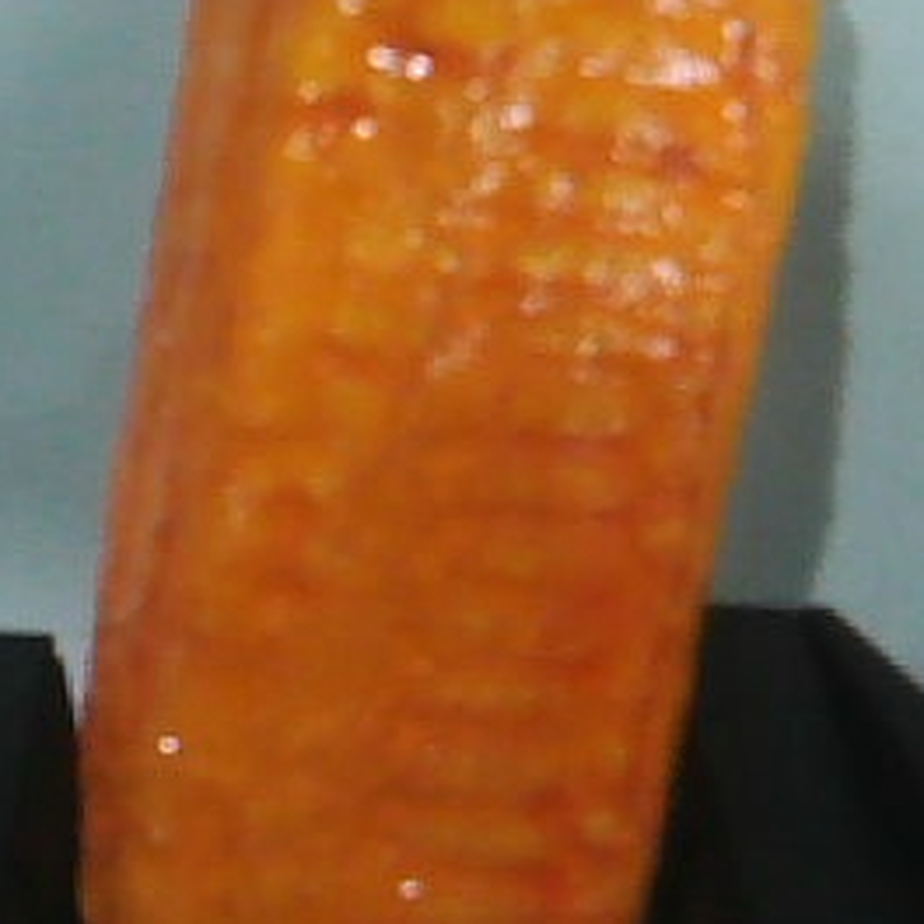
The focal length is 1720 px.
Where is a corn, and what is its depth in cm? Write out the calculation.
Pixel: (505, 15)
Edge pixels: (151, 276), (753, 371)
Apparent span = √((753 − 151)² + (371 − 276)²) = 609 px
Physical span ≈ 3.7 cm
Depth = focal length × physical span ÷ apparent span = 1720 × 3.7 ÷ 609 = 10.4 cm
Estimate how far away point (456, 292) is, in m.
0.10
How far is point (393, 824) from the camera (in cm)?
10.4
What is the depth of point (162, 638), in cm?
10.5
